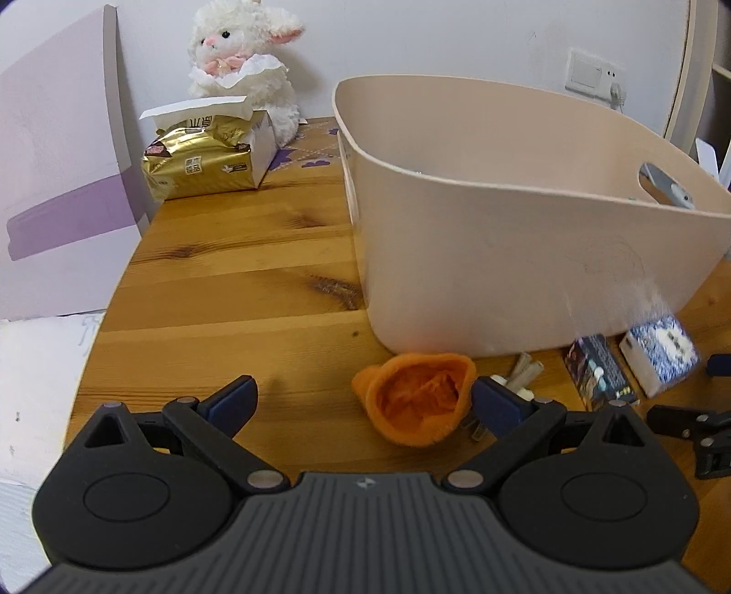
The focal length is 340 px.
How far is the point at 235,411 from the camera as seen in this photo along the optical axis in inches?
4.66

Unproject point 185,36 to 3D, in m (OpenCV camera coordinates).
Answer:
(-0.276, -0.397, 0.346)

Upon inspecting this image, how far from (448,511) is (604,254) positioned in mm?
120

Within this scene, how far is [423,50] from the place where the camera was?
432mm

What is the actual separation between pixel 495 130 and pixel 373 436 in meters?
0.267

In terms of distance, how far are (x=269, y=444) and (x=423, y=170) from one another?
0.250 metres

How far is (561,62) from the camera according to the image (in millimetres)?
444

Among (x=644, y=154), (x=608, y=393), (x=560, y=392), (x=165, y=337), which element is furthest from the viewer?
(x=644, y=154)

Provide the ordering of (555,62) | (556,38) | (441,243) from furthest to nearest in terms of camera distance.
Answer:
1. (555,62)
2. (556,38)
3. (441,243)

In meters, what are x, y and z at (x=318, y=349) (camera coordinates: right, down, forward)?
(-0.028, 0.030, 0.197)

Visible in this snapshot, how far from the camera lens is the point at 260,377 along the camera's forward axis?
0.184m

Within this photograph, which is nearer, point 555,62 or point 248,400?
point 248,400

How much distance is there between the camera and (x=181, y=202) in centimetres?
32.5

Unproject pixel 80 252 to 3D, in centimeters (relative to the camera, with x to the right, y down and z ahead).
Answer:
(-51.5, -8.2, 44.9)

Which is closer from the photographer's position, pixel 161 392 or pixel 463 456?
pixel 463 456

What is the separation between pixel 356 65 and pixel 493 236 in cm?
48.0

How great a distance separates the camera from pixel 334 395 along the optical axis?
177 millimetres

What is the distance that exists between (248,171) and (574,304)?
0.306m

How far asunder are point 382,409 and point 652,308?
18.3 cm

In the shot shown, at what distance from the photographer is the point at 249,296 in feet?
0.744

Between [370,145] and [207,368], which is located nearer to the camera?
[207,368]

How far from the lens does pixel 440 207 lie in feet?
0.337

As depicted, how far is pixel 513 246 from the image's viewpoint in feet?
0.368
